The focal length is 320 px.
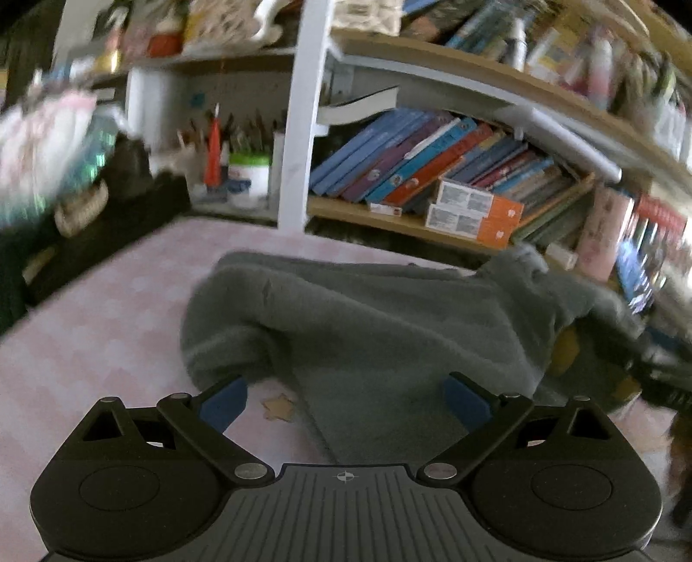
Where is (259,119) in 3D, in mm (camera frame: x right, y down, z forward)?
(-188, -383, 595)

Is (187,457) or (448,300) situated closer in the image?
(187,457)

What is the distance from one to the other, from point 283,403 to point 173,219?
42.5 centimetres

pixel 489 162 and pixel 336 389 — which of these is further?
pixel 489 162

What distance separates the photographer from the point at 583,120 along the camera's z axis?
1.316 feet

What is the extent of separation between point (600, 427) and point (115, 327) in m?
0.330

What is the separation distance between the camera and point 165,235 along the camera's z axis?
16.59 inches

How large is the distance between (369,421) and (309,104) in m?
0.415

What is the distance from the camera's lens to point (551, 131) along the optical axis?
0.342 m

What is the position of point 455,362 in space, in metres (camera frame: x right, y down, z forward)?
(0.062, 0.036, 0.175)

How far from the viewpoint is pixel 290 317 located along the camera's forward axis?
0.197 m

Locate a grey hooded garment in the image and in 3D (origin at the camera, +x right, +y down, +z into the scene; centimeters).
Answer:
(389, 329), at (2.5, 1.8, 18.6)

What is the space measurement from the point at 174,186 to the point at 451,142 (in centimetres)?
47.5

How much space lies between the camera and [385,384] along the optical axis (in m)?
0.175

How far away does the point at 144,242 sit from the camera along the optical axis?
39.1 cm

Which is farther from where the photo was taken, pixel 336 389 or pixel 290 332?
pixel 290 332

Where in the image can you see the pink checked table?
(108, 329)

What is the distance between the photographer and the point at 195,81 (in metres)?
0.633

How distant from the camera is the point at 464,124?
451 millimetres
